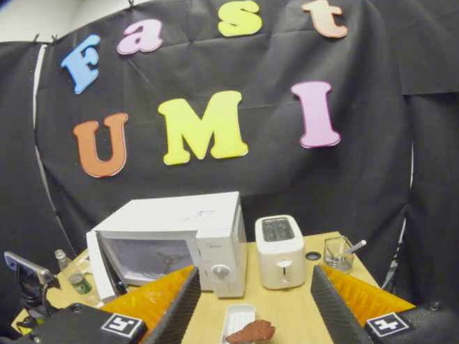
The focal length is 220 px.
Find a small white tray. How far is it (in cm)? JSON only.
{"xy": [237, 319], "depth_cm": 43.7}
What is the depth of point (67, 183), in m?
0.90
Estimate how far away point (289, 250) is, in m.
0.52
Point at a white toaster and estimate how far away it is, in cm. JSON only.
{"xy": [280, 251], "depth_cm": 51.9}
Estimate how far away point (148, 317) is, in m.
0.08
